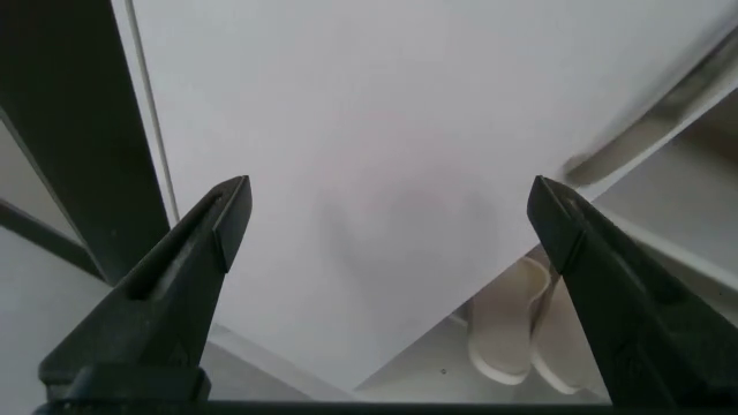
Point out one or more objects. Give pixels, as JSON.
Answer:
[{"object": "cream slippers", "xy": [519, 334]}, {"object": "door panel", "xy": [381, 173]}]

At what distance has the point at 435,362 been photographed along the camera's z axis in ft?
1.887

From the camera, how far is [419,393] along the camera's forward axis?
55.6 cm

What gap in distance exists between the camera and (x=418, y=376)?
1.854 ft
